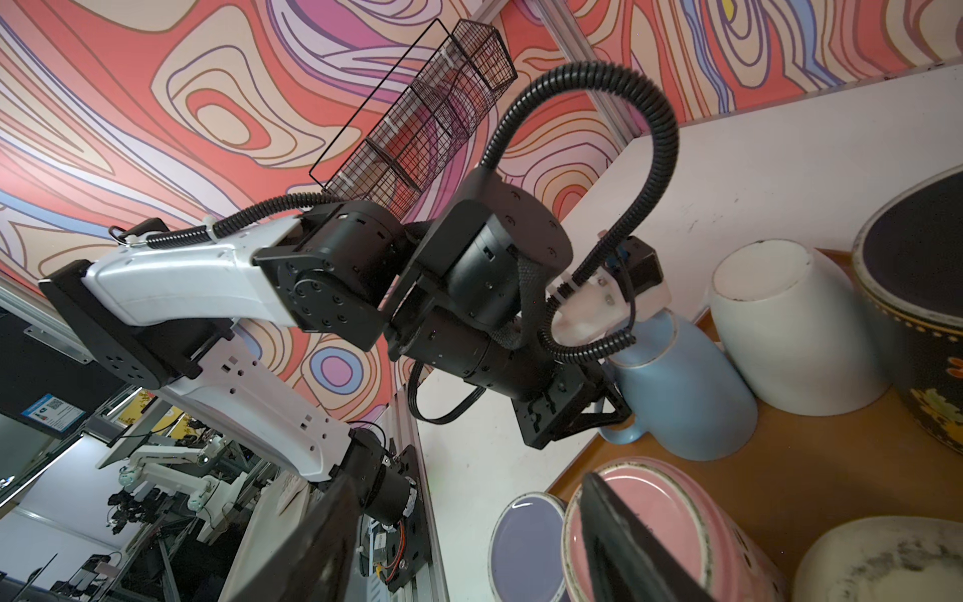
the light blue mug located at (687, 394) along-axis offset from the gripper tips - 118 mm
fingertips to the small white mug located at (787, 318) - 225 mm
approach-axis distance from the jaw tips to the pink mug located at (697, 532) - 26 mm
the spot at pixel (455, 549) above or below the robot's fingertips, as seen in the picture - Below
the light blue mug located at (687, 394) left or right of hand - Right
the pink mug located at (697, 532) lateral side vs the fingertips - Right
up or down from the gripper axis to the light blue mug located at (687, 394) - Down
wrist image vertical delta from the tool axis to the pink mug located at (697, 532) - 65 mm down
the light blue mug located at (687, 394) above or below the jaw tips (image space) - Above
